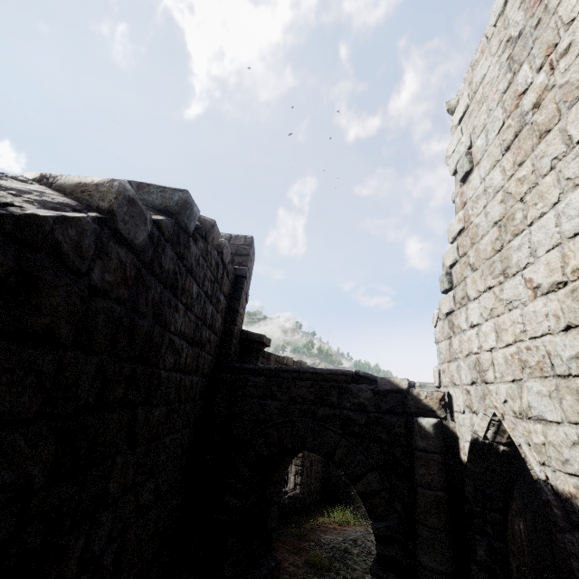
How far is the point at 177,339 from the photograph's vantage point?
433 centimetres

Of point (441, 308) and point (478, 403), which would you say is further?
point (441, 308)

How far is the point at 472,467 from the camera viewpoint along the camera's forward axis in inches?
165

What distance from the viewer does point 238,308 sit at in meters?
7.73

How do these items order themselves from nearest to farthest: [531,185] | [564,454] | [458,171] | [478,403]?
1. [564,454]
2. [531,185]
3. [478,403]
4. [458,171]

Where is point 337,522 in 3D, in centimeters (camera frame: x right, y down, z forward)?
(210, 1013, 1259)

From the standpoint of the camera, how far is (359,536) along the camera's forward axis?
11.4 m

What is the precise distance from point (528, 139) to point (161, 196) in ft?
14.8

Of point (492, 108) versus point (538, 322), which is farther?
point (492, 108)

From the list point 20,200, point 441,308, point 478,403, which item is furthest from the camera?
point 441,308

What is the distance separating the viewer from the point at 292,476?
13773mm

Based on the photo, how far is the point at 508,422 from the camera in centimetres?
338

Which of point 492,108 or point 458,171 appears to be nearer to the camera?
point 492,108

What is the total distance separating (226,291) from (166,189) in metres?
3.73

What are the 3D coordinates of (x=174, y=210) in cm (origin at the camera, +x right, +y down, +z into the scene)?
(-147, -101, 370)

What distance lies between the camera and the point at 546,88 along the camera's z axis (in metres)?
3.17

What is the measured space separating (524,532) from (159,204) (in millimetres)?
6348

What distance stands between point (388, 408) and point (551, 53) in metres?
5.35

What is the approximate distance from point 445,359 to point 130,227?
550 centimetres

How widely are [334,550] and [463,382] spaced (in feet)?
29.6

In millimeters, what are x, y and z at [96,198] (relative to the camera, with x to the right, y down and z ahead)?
(-1577, -742, 2363)

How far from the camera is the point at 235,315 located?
765 centimetres

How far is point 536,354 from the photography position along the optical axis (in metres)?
3.11
